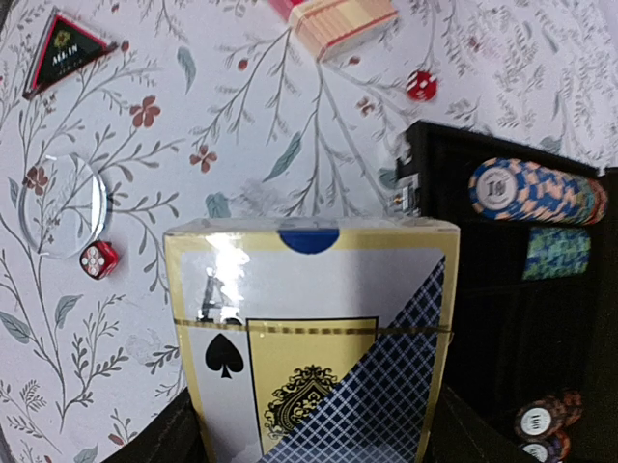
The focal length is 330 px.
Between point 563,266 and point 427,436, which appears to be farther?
point 563,266

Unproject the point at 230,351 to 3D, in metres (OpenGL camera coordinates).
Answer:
(-0.018, -0.028, -0.070)

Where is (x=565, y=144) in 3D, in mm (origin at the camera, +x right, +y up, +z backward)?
(245, 82, -244)

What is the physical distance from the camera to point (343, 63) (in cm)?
19.3

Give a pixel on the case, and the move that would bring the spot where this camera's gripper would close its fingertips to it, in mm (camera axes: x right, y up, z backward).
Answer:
(521, 318), offset (157, -15, -113)

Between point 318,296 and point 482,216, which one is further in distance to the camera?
point 482,216

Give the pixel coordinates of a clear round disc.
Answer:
(63, 204)

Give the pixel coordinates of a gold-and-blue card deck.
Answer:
(309, 328)

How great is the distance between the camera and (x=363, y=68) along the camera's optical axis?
196mm

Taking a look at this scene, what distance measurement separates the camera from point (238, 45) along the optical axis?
0.582 ft

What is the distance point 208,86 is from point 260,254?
0.482ft

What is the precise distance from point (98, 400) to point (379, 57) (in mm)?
288

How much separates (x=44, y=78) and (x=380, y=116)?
0.717ft

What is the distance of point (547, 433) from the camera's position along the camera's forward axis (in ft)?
0.630

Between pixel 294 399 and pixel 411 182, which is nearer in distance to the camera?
pixel 294 399

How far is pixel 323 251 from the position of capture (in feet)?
0.220

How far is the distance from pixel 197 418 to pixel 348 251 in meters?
0.059

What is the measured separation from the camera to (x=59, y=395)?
0.148 metres

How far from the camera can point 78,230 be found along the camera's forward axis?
0.511 feet

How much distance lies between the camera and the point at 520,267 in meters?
0.196
